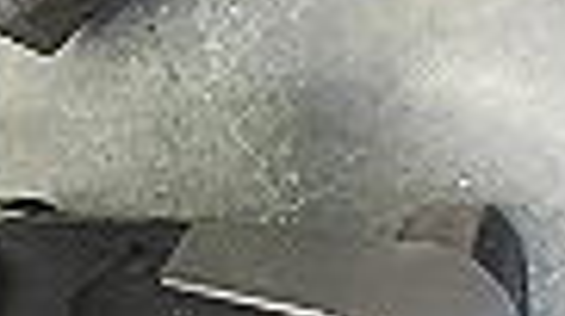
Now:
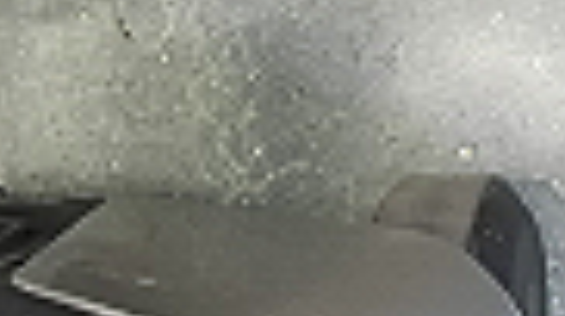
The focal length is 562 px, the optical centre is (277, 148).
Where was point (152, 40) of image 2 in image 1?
[195, 83]
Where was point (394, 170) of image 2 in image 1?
[406, 195]
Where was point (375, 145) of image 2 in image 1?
[392, 175]
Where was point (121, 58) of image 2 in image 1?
[168, 97]
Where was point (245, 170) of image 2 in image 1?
[279, 194]
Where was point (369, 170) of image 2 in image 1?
[387, 195]
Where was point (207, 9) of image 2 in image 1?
[248, 59]
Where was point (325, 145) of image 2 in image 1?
[350, 175]
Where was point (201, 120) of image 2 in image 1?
[242, 152]
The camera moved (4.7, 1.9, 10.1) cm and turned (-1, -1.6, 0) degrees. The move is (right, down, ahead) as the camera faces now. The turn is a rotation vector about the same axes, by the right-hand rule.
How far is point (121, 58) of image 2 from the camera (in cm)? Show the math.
Match in image 1: (168, 97)
Lens distortion: small
Corrected for the turn = (168, 97) rotated by (1, 1.6, 0) degrees = (184, 87)
Disparity in x = 184 − 121 = 63 px
Pixels from centre = 184 − 277 = -93 px
Depth = (focal length × move right − pixels from centre × move ahead) ÷ disparity = (562 × 4.7 − (-93) × 10.1) ÷ 63 = (2641.4 − (-939.3)) ÷ 63 = 3580.7 ÷ 63 = 56.8 cm
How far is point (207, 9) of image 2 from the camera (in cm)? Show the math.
Match in image 1: (248, 59)
Lens distortion: small
Corrected for the turn = (248, 59) rotated by (1, 1.6, 0) degrees = (264, 49)
Disparity in x = 264 − 207 = 57 px
Pixels from centre = 264 − 277 = -13 px
Depth = (focal length × move right − pixels from centre × move ahead) ÷ disparity = (562 × 4.7 − (-13) × 10.1) ÷ 57 = (2641.4 − (-131.3)) ÷ 57 = 2772.7 ÷ 57 = 48.6 cm
